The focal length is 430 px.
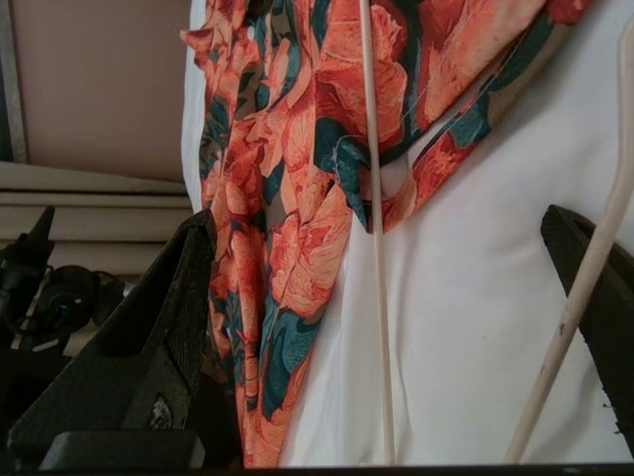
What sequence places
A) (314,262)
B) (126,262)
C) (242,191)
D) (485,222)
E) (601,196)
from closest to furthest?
(601,196)
(485,222)
(314,262)
(242,191)
(126,262)

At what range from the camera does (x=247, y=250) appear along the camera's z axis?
35.5 cm

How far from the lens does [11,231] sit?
1323 millimetres

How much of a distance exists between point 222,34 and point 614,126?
0.557 meters

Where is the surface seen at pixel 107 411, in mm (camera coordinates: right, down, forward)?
(-30, 25, 65)

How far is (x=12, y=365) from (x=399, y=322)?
48.4cm

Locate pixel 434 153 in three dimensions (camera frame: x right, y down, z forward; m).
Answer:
(0.041, -0.030, 0.147)

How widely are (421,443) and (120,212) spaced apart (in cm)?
141.4

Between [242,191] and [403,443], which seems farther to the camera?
[242,191]

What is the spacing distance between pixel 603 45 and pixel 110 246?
4.854 feet

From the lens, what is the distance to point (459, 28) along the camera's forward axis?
0.446 ft

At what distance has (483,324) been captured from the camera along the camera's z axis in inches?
5.14

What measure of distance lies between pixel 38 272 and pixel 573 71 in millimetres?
744

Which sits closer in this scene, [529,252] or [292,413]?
[529,252]

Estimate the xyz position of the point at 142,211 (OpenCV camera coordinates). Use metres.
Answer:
(-0.560, -0.084, 1.419)

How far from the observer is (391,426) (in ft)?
0.569

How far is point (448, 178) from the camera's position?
0.144 meters

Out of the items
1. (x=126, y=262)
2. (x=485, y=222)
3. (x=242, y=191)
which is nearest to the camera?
(x=485, y=222)

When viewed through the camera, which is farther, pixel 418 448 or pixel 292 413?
pixel 292 413

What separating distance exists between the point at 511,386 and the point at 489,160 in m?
0.068

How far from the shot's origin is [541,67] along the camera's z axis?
0.111 m

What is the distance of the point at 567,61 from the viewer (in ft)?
0.341

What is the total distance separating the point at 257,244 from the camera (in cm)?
36.4
